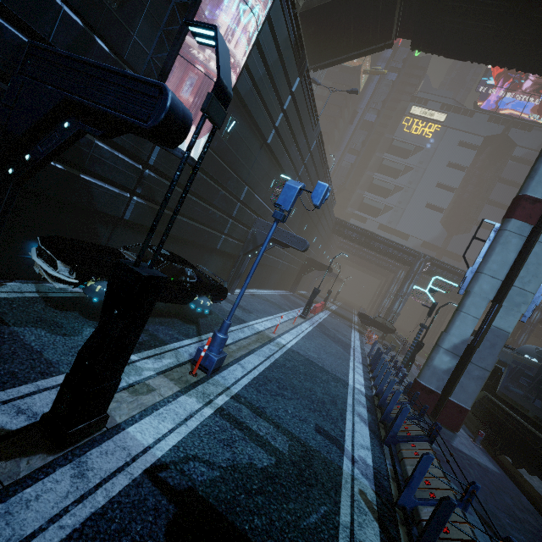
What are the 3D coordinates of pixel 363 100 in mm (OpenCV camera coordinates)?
(24723, -45495, 72250)

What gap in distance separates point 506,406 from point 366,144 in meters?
80.6

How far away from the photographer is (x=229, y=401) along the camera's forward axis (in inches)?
240

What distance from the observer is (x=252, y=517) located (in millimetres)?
3805

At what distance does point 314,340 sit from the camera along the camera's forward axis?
50.5 ft

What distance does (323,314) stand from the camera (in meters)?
28.3

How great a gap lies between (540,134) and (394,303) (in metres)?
69.3

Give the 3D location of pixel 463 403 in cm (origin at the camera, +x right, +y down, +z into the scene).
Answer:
(803, 552, 1130)

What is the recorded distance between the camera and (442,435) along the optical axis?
1049 cm

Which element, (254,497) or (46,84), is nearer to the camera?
(254,497)

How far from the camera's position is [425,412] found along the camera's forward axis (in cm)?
830

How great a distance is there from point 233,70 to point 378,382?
45.3ft

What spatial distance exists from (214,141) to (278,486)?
429 inches

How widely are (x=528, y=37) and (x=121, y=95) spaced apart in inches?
868

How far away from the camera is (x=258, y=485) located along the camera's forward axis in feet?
14.3

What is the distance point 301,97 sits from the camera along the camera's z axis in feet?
48.0

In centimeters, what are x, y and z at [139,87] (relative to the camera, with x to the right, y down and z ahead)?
(-199, -276, 409)

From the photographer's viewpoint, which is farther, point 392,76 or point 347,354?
point 392,76

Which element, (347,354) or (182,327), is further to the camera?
(347,354)

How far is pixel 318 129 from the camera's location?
19891 mm

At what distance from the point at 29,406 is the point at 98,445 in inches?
43.9

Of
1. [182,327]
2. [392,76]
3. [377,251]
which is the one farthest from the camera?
[392,76]

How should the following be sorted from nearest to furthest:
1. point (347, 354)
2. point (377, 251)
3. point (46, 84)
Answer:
1. point (46, 84)
2. point (347, 354)
3. point (377, 251)
